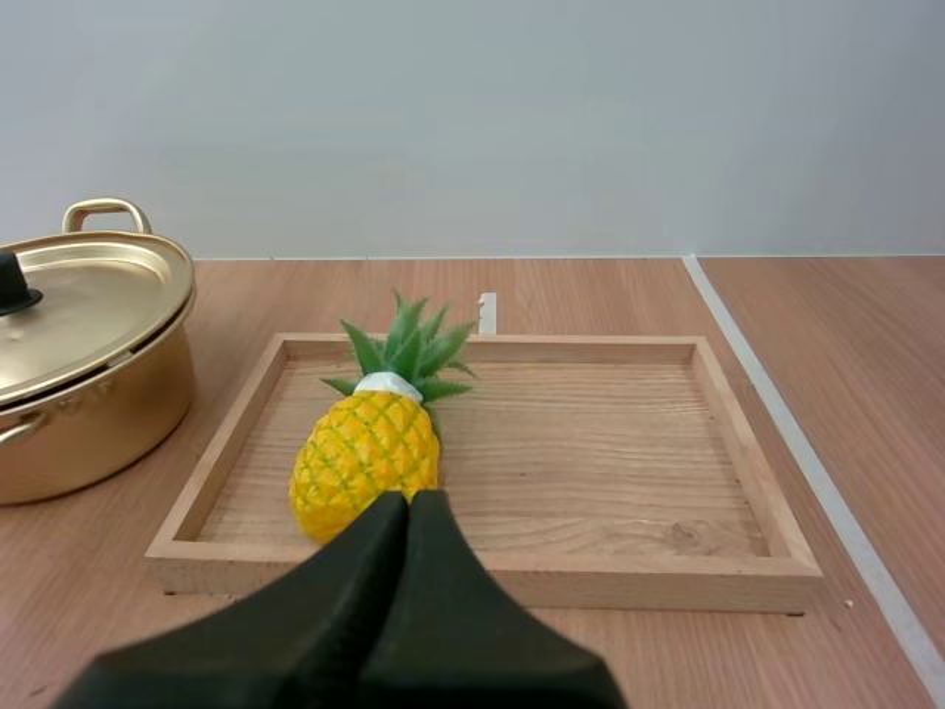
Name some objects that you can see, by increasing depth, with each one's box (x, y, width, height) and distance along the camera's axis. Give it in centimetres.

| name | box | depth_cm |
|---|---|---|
| yellow toy pineapple | [289, 294, 186, 250] | 21.6 |
| gold metal pot | [0, 198, 195, 306] | 24.8 |
| wooden tray | [148, 334, 673, 279] | 27.4 |

